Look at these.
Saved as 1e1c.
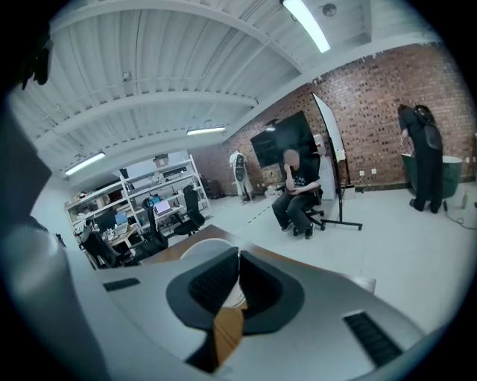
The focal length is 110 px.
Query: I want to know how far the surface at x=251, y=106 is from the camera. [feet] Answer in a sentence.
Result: The depth is 9.6 ft.
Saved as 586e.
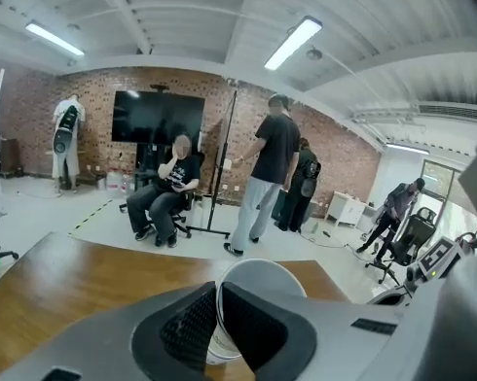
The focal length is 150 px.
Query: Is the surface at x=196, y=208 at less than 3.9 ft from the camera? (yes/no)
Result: No
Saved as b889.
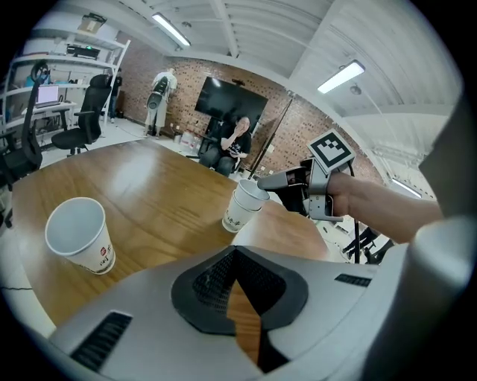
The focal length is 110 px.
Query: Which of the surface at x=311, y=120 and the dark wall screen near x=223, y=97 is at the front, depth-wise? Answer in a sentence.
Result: It looks like the dark wall screen near x=223, y=97 is nearer.
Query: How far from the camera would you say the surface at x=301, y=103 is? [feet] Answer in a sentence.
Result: It's about 7.0 ft away.
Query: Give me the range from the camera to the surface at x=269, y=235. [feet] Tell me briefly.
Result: 1.0 ft.
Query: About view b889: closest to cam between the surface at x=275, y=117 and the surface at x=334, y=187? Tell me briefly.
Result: Should be the surface at x=334, y=187.
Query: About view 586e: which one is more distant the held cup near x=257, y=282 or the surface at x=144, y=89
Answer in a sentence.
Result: The surface at x=144, y=89 is farther.
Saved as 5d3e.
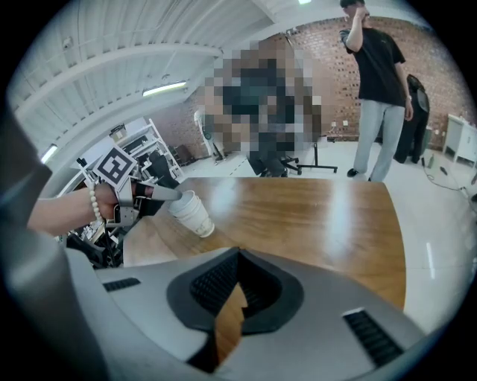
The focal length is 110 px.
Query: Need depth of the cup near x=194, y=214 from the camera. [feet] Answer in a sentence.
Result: The cup near x=194, y=214 sits about 0.8 ft away.
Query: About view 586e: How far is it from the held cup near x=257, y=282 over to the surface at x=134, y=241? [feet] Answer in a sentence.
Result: It's about 5.4 ft.
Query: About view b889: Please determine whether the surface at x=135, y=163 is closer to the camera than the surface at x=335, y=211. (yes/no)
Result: No
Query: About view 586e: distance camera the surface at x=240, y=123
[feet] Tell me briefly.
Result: Somewhere near 8.9 ft.
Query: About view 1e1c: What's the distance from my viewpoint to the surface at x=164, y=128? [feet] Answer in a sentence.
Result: The depth is 8.3 ft.
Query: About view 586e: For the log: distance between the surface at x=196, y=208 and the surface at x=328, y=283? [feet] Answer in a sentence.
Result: It comes to 7.6 ft.
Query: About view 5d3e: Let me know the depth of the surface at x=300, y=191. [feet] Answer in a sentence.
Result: That's 0.9 ft.
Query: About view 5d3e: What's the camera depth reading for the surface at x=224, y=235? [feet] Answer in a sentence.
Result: The depth is 0.9 ft.
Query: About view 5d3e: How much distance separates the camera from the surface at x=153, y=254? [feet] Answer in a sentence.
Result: The depth is 1.0 ft.
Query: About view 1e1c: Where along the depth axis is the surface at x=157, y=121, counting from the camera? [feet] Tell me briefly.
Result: Somewhere near 7.0 ft.
